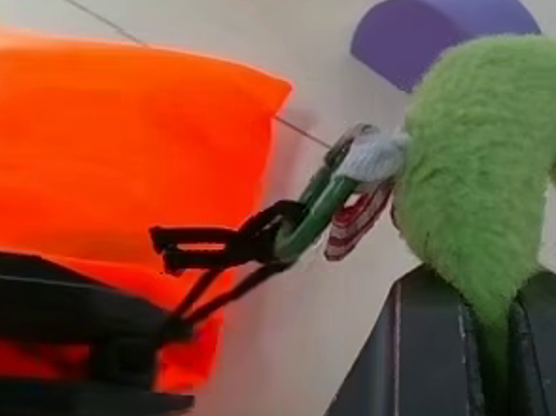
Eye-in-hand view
Please determine how far apart the surface at (x=469, y=326) and the surface at (x=475, y=260) are. A rough figure will do. Answer in a sentence.
From the surface at (x=469, y=326) to the surface at (x=475, y=260) it is 11 millimeters.
Please determine how far apart the surface at (x=36, y=178) and the surface at (x=511, y=309) are. A rough figure will do. Answer in a sentence.
From the surface at (x=36, y=178) to the surface at (x=511, y=309) it is 222 millimeters.
Please determine how far apart the surface at (x=70, y=339) and the surface at (x=451, y=2) are. A rough figure will do. Answer in a sentence.
From the surface at (x=70, y=339) to the surface at (x=451, y=2) it is 247 millimeters.
Which has the larger distance to the camera, the surface at (x=70, y=339) or the surface at (x=475, y=260)? Answer in a sentence.
Between the surface at (x=475, y=260) and the surface at (x=70, y=339), the one that lies farther from the camera is the surface at (x=70, y=339).
Could you check which is nearer to the camera, the surface at (x=36, y=178) or the surface at (x=451, y=2)? Answer in a sentence.
From the camera's viewpoint, the closer of the surface at (x=36, y=178) and the surface at (x=451, y=2) is the surface at (x=36, y=178).
